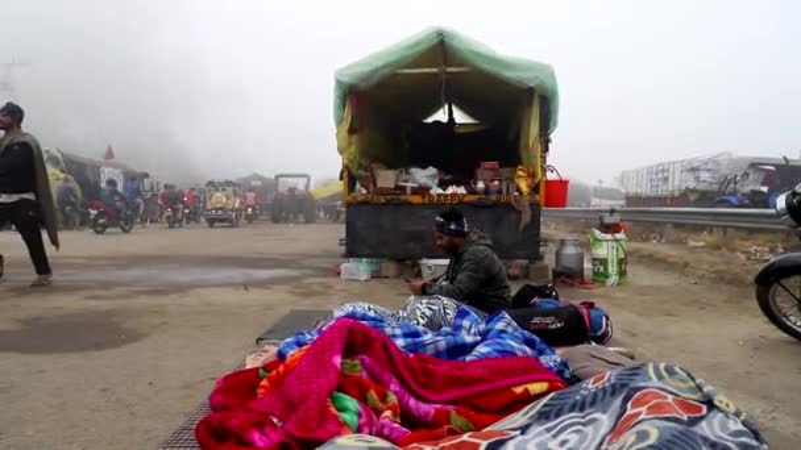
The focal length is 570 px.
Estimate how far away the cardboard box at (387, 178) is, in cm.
753.1
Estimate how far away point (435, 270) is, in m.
6.826
